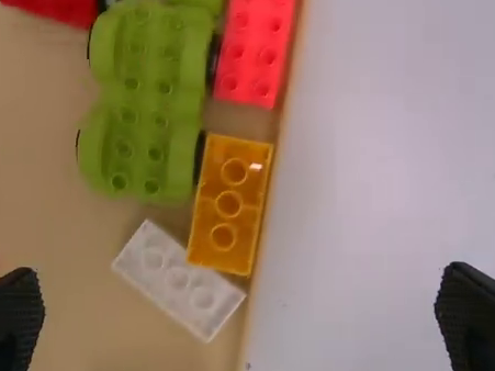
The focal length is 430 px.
Query: A curtain is raised over the photo from its bottom edge. Which of the white brick at (x=177, y=278) or the yellow-orange brick at (x=229, y=201) gets covered first?
Result: The white brick.
Query: If you swept your eyes down from the top edge of the picture, which of the yellow-orange brick at (x=229, y=201) or the white brick at (x=177, y=278) would you come to first?
Result: The yellow-orange brick.
